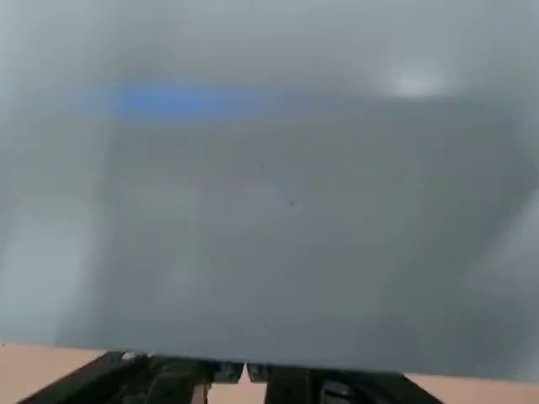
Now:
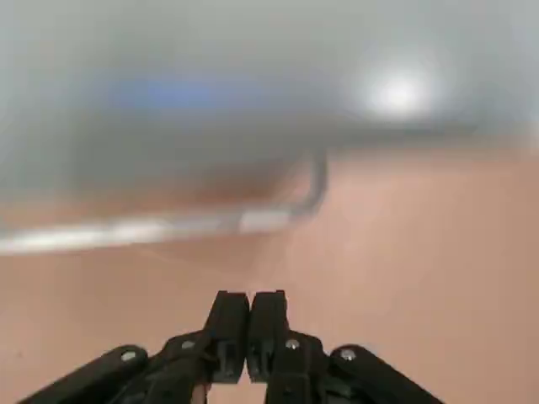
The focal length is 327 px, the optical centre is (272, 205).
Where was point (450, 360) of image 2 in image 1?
out of view
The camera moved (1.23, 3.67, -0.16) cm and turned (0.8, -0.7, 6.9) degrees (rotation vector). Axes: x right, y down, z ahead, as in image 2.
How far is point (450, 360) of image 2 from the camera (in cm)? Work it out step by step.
Same point in image 1: out of view, so can't triangulate
Depth ~ 40.3 cm
